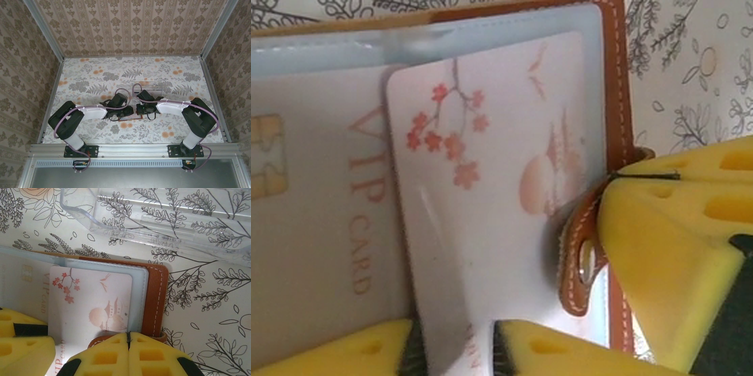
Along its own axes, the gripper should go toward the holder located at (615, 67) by 0.038 m to the right and 0.035 m up.
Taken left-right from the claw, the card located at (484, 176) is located 0.005 m to the right.
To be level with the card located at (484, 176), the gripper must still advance 0.013 m.
